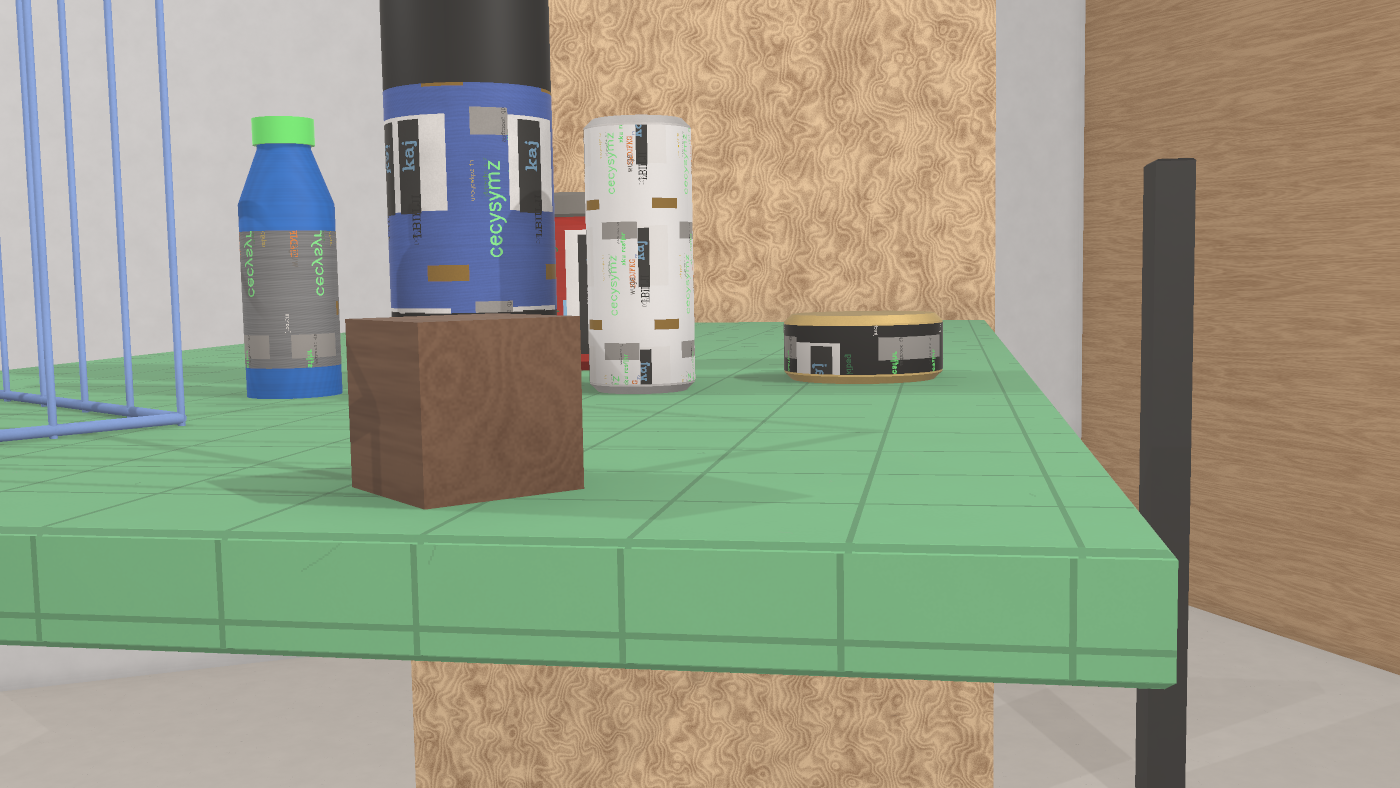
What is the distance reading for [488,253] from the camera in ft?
2.200

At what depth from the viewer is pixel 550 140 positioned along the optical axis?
2.302 ft

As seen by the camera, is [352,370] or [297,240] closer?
[352,370]

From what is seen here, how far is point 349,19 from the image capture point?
3.240 m

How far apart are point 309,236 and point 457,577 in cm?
39.1

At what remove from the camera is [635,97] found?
1510 millimetres

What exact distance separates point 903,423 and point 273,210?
33.2cm

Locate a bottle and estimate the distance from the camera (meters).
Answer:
(288,266), 0.646 meters

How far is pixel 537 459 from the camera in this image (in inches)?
14.00

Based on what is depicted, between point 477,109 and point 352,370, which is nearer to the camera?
point 352,370

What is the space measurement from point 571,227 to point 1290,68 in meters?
2.973

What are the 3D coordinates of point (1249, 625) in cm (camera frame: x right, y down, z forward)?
(143.8, 60.6, 346.6)

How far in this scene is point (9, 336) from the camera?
3036 millimetres

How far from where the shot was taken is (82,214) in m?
3.068

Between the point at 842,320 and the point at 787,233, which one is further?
the point at 787,233

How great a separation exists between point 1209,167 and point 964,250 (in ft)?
7.748

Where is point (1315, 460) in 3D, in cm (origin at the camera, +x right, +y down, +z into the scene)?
(150.2, 16.2, 323.2)

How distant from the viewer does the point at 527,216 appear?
0.682 m
